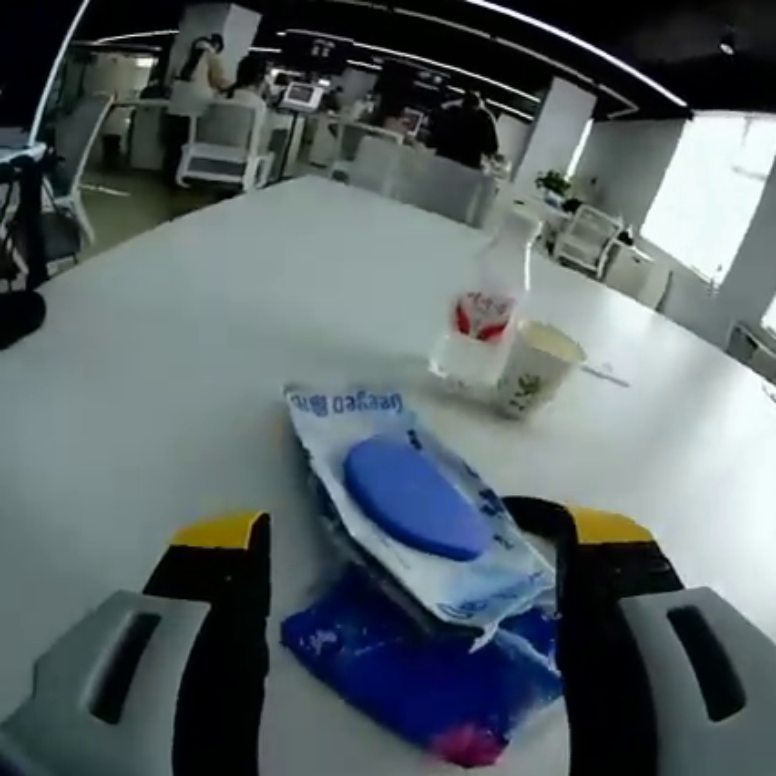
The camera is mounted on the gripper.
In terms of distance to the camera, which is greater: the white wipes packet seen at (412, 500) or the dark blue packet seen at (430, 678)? the white wipes packet
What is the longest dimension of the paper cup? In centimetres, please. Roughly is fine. approximately 10 centimeters
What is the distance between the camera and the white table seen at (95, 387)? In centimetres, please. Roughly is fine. approximately 22 centimeters
